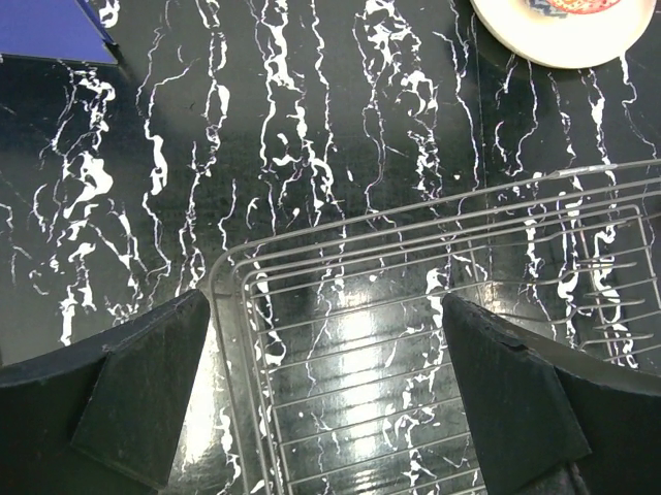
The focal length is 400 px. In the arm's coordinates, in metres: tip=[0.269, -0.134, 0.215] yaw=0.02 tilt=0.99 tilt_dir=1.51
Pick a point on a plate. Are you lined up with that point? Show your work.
Plate: pixel (572, 41)
Going straight down, the gripper lands at: (299, 300)
Offset right in the image ≈ 0.268 m
Offset up in the image ≈ 0.264 m
Image right, in the arm's axes = (cos(yaw), sin(yaw)) = (cos(0.02), sin(0.02)) = (1.000, 0.020)
Image up, in the arm's axes = (-sin(yaw), cos(yaw)) = (-0.020, 1.000)
Move = offset right × image right + offset up × image up = 0.268 × (1.000, 0.020) + 0.264 × (-0.020, 1.000) = (0.263, 0.269) m
New position = tip + move = (0.269, -0.134) + (0.263, 0.269) = (0.532, 0.135) m
Length of the move = √(0.263² + 0.269²) = 0.376 m
Lined up (within 0.02 m)? 0.376 ≥ 0.02, so no
